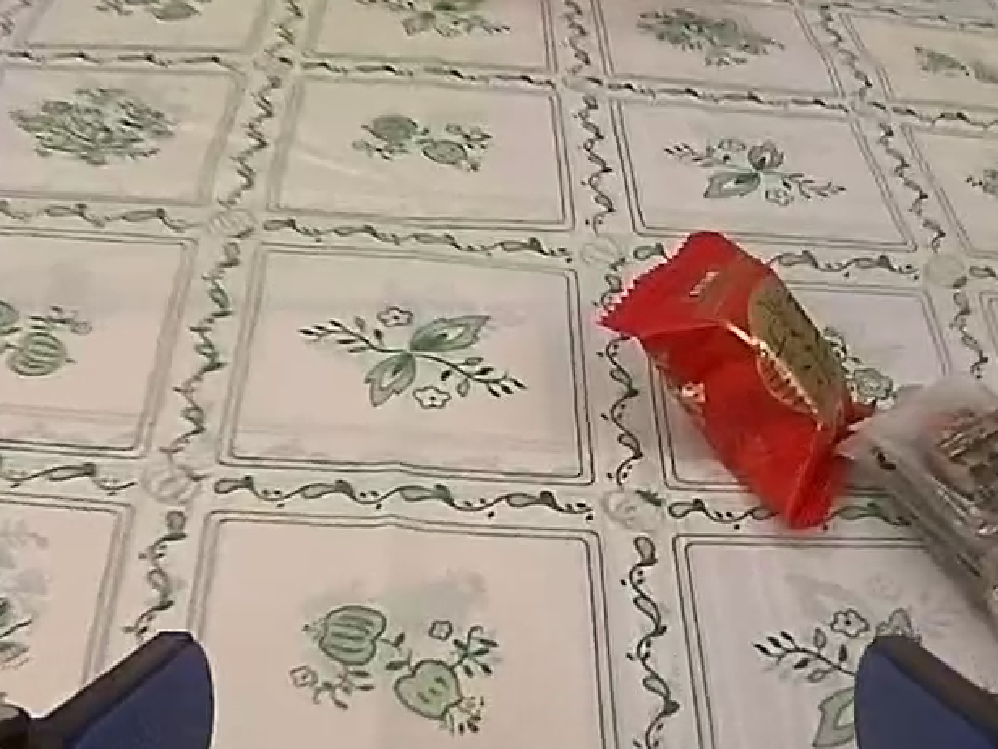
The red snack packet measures 0.033 metres across.
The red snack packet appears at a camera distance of 0.253 metres.
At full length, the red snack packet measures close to 0.061 metres.
